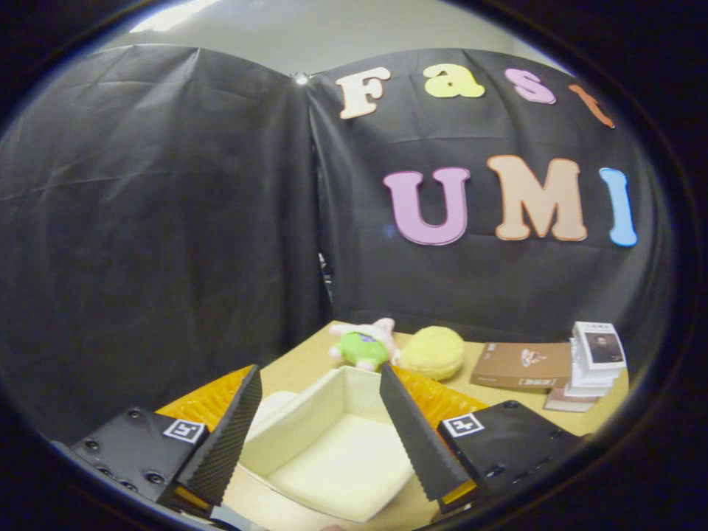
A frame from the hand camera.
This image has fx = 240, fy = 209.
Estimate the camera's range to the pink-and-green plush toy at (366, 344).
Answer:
About 55.3 cm.
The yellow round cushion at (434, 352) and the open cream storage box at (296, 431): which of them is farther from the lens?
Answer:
The yellow round cushion.
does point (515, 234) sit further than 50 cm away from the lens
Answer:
Yep
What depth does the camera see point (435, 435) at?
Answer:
6.5 cm from the camera.
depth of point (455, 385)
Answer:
46.6 cm, roughly.
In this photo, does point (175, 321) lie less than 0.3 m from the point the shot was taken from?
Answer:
Nope
